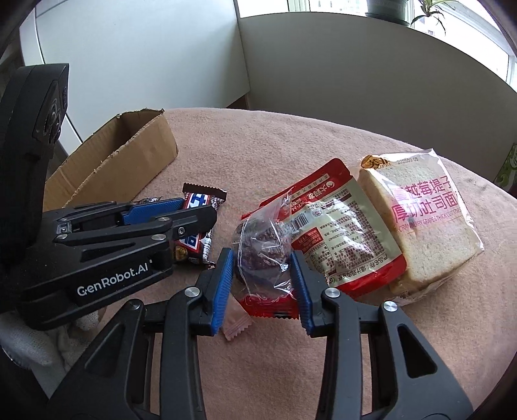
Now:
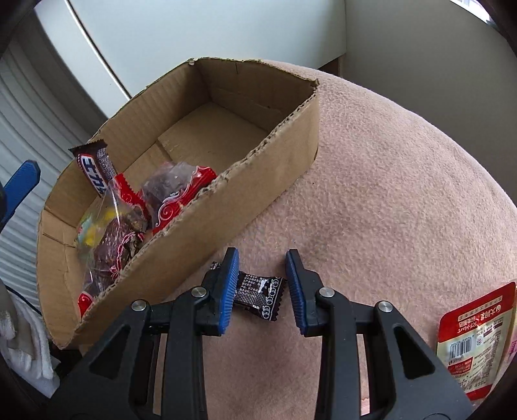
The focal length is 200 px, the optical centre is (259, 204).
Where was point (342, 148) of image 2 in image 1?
[193, 143]
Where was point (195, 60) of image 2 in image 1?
[120, 115]
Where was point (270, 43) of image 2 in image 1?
[177, 96]
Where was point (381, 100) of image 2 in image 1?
[231, 111]
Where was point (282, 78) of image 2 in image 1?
[151, 114]
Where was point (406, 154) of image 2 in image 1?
[235, 133]
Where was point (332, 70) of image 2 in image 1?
[241, 108]
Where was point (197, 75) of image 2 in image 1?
[122, 124]
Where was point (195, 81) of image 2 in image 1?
[121, 128]
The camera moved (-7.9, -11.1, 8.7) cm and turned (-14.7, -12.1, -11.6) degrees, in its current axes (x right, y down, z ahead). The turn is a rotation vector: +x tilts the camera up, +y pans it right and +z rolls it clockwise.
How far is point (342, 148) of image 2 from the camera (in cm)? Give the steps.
Match in image 1: (193, 143)
Lens distortion: too large to triangulate
Depth ~ 14.3 cm
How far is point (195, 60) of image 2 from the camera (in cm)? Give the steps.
Match in image 1: (120, 115)
Lens distortion: too large to triangulate
Depth ~ 15.6 cm
